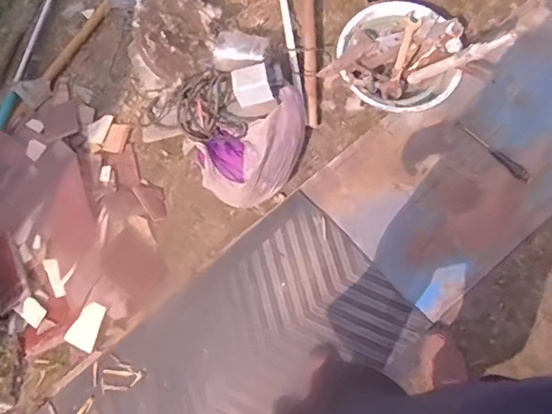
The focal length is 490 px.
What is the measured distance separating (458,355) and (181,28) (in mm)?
1128

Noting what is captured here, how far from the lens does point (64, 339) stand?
4.296 feet

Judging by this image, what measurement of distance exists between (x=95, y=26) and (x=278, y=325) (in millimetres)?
1080

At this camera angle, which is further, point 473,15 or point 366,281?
point 473,15

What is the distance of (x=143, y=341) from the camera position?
4.305ft

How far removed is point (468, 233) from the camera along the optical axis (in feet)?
4.408

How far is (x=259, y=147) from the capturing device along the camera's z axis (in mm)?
1295

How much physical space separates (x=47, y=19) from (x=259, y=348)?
4.023 feet

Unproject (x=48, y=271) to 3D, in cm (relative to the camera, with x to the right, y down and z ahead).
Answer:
(-60.5, 16.8, 131.6)

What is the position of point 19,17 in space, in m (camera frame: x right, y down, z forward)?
(-0.850, -0.625, 1.535)

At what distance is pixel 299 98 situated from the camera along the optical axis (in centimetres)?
135.8

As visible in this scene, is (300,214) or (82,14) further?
(82,14)

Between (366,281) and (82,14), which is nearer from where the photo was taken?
(366,281)

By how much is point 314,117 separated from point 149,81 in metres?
0.491

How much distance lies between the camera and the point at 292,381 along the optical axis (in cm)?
127.8

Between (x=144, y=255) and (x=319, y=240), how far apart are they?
481 mm

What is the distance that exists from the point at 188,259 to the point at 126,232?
19.0 centimetres

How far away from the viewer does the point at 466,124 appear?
1368 millimetres

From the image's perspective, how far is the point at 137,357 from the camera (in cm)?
130.9

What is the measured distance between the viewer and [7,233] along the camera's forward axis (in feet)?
4.405

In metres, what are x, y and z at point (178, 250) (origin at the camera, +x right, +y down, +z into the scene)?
(-0.274, 0.117, 1.383)
